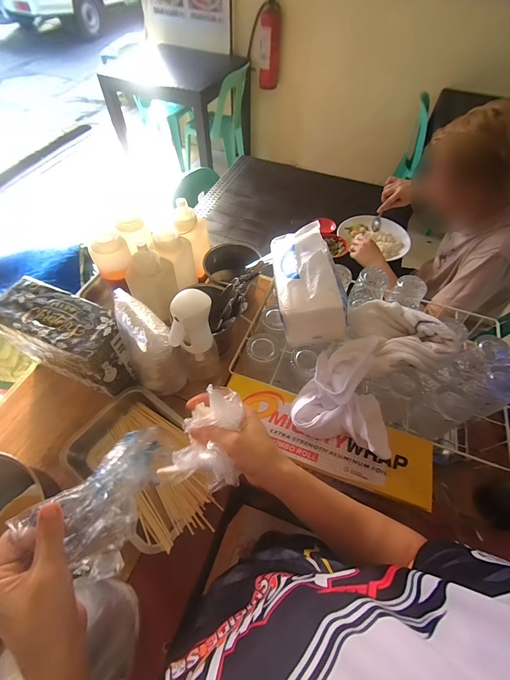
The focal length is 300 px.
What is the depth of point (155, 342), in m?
0.514
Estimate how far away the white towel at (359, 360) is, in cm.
48.6
